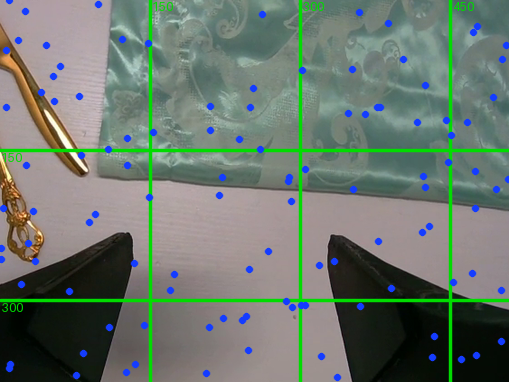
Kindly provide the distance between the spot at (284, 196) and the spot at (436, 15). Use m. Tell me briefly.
Somewhere around 0.259 m.
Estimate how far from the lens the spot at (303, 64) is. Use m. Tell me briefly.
Depth: 0.341 m.
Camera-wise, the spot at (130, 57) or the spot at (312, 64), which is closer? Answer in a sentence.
I'd say the spot at (130, 57).
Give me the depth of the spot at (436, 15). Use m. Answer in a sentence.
Its depth is about 0.390 m.
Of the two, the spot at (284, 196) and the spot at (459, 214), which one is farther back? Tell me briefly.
Looks like the spot at (459, 214).
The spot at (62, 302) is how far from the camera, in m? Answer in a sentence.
I'd say 0.091 m.
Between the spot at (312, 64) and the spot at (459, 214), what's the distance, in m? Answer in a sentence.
My estimate is 0.240 m.
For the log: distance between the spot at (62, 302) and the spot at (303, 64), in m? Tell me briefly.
Approximately 0.307 m.
